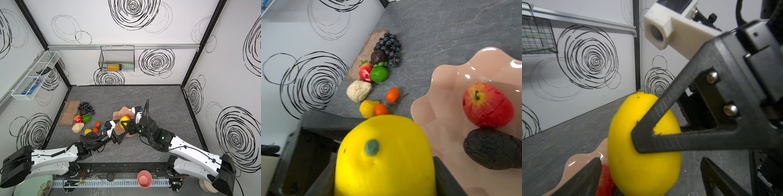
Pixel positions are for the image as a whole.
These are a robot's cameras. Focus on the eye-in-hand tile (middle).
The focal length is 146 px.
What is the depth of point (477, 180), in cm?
22.8
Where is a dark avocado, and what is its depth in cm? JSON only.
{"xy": [497, 149], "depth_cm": 20.4}
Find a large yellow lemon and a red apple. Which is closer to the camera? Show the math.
Large yellow lemon: at (384, 166), depth: about 6.4 cm
Red apple: at (487, 105), depth: about 22.7 cm
Compare the depths: 6.4 < 22.7
Answer: large yellow lemon
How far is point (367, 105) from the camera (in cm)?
42.6
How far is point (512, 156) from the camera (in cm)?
19.8
